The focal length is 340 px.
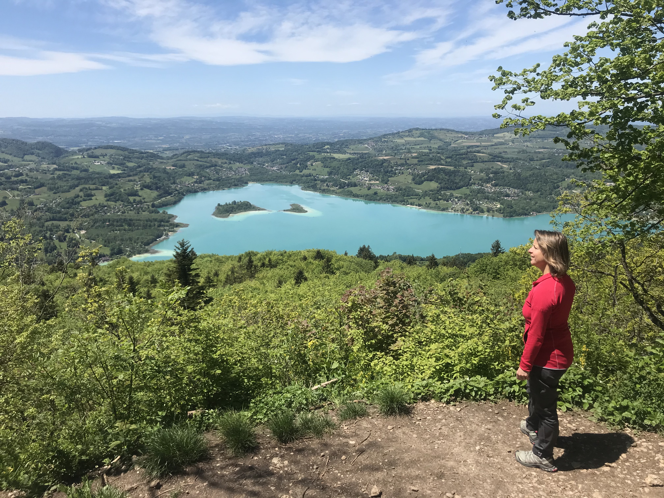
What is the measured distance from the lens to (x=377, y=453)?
10.6ft

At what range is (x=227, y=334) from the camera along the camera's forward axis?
6020 millimetres

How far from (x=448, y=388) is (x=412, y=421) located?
0.69m

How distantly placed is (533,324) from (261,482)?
8.53 feet

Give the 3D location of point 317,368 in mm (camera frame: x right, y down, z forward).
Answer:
(-235, 1905, 5480)

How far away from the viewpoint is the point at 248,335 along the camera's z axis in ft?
21.4

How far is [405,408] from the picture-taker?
399 cm

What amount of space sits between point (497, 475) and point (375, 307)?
4149 mm

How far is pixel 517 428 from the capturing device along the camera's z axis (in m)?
3.45

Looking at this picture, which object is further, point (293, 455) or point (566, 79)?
point (566, 79)

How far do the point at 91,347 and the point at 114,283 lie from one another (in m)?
5.44

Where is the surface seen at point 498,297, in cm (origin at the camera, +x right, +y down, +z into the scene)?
(513, 151, 1061)

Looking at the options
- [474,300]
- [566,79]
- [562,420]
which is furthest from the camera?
[474,300]

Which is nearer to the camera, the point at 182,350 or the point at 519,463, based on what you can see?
the point at 519,463

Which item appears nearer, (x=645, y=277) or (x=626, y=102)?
(x=626, y=102)

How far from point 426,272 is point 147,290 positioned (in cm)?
2554

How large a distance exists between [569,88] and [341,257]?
49.8m

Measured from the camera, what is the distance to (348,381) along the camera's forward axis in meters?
5.05

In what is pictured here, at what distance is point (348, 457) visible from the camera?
322cm

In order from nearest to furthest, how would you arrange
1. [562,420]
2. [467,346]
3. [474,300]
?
1. [562,420]
2. [467,346]
3. [474,300]

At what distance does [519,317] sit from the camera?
15.7 ft

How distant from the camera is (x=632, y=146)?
479cm

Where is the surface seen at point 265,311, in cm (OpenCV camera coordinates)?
(-193, 183, 1005)
